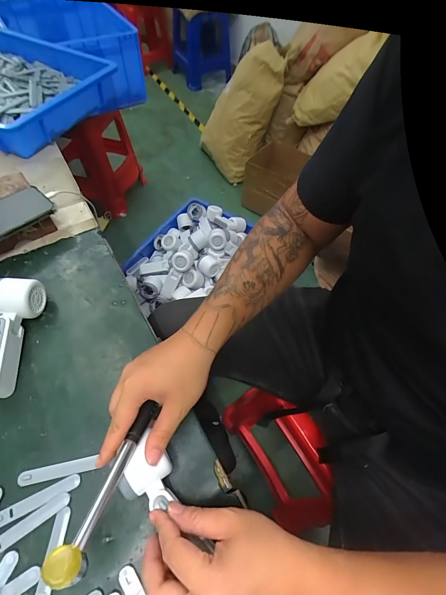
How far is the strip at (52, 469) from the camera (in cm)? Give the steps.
Edge pixels: (16, 480), (96, 462)
Physical size ≈ 9.7 cm
Size in pixels = √((96 − 16)² + (480 − 462)²) = 82 px
Focal length ≈ 290 px
Distance = focal length × physical size ÷ size in pixels = 290 × 9.7 ÷ 82 = 34.3 cm
